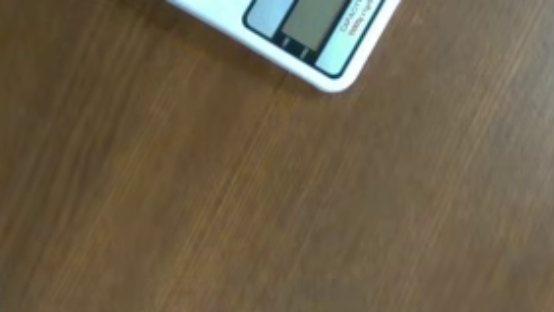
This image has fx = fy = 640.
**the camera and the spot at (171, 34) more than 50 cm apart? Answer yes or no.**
no

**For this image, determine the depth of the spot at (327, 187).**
32.4 cm

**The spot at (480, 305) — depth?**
32.2 cm

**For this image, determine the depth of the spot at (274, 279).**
32.3 cm

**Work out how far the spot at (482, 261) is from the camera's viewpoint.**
32.2 cm

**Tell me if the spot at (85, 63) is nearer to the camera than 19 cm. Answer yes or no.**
no

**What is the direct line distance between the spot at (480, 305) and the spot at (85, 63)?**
23.4 cm

